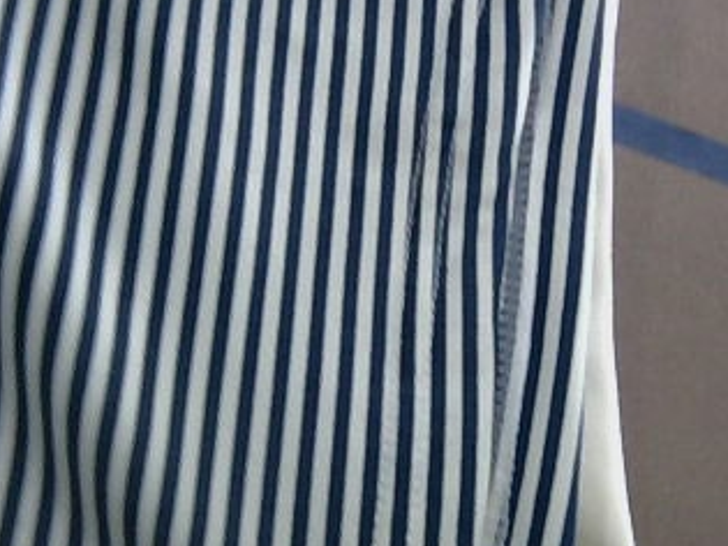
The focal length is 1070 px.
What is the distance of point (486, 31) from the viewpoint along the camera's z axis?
0.230 m

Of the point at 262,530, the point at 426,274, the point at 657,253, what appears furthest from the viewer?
the point at 657,253

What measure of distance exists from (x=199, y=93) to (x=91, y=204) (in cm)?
3.1

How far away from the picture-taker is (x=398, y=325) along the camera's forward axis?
0.210 metres

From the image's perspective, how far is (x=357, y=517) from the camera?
0.197m

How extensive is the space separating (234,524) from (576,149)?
10.3 cm

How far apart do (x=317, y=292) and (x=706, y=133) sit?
0.357 feet

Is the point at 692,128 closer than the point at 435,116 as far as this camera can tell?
No

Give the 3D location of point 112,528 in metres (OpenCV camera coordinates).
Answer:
(-0.046, 0.046, 0.191)

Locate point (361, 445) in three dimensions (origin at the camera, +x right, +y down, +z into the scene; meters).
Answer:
(0.000, 0.033, 0.201)

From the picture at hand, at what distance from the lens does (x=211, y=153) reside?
0.695 ft

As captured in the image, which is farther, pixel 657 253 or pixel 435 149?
pixel 657 253

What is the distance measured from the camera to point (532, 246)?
218mm

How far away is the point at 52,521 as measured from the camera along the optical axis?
7.55 inches

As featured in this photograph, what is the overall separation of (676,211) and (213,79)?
110 millimetres

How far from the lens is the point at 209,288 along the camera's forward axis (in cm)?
20.5

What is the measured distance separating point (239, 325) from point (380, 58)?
65 millimetres

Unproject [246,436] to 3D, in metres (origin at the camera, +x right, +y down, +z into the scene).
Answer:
(-0.022, 0.030, 0.198)

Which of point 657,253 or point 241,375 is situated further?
point 657,253

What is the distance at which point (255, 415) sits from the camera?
0.654 ft

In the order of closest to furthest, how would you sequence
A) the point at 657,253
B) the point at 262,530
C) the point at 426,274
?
the point at 262,530 → the point at 426,274 → the point at 657,253

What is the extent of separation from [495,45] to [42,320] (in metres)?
0.109

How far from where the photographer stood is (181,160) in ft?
0.691
